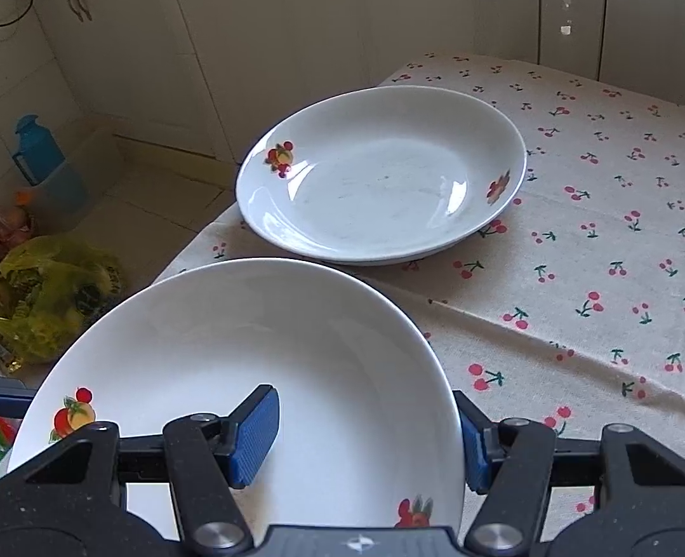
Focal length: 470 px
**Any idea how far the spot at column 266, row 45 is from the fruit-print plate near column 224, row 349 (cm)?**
82.1 centimeters

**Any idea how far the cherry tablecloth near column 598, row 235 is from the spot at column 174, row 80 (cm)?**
111.8 centimeters

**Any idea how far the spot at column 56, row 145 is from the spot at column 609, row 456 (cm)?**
166.4 centimeters

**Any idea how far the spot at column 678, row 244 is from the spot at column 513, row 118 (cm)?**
16.8 centimeters

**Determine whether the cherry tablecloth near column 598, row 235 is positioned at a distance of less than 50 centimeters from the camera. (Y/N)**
Y

